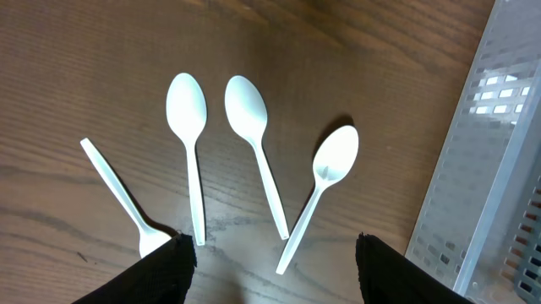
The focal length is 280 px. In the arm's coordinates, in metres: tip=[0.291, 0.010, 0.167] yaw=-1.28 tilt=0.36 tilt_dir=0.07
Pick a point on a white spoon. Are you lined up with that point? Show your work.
White spoon: pixel (187, 105)
Spot straight below the gripper: (256, 168)
Gap right in the picture: about -0.065 m
Gap up in the picture: about 0.059 m
Picture right, in the arm's axes = (cos(yaw), sin(yaw)) = (cos(-1.28), sin(-1.28)) = (0.287, -0.958)
Picture up, in the arm's axes = (-sin(yaw), cos(yaw)) = (0.958, 0.287)
Move = gap right * picture right + gap up * picture up = -0.065 * (0.287, -0.958) + 0.059 * (0.958, 0.287) = (0.038, 0.079) m
New position = tip + move = (0.291, 0.010) + (0.038, 0.079) = (0.329, 0.089) m
Length of the move = sqrt(0.038^2 + 0.079^2) = 0.088 m
Lined up (within 0.02 m)? 0.088 >= 0.02, so no
